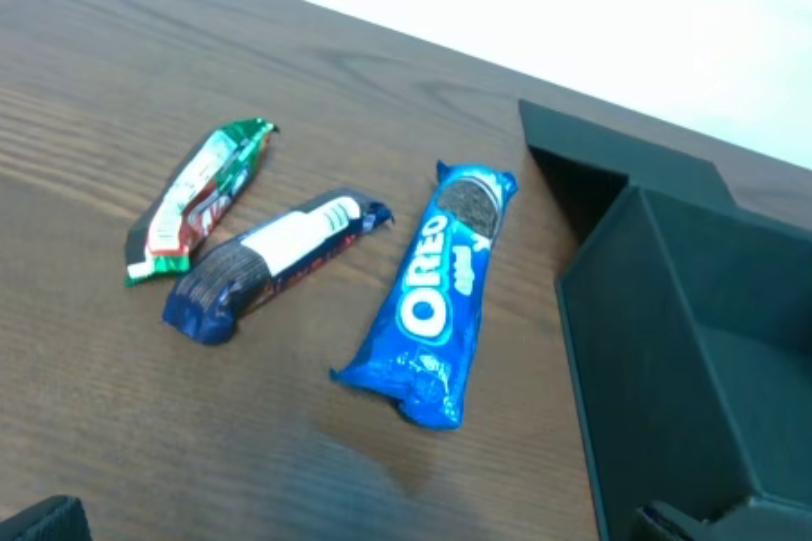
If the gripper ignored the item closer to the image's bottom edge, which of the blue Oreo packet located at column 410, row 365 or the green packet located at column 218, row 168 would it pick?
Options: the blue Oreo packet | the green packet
the green packet
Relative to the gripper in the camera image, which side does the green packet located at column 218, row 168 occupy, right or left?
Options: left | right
left
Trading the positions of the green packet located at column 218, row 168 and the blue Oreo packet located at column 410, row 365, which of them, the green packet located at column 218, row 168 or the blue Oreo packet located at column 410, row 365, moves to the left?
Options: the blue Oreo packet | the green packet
the blue Oreo packet
